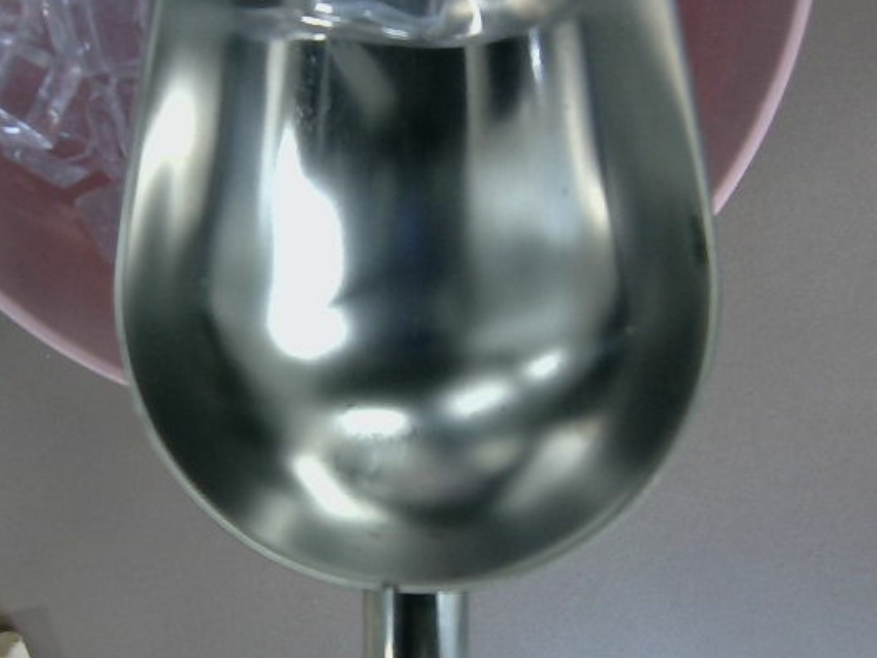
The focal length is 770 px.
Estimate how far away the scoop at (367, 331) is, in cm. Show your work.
Actual span ≈ 10.8 cm
Endpoints: (120, 331), (709, 331)
Span in pixels = 709 − 120 = 589 px
Depth = focal length × actual span / span in pixels = 770 × 10.8 / 589 = 14.1 cm
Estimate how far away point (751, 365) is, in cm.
28.6
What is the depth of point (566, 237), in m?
0.146
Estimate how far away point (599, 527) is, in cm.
13.3
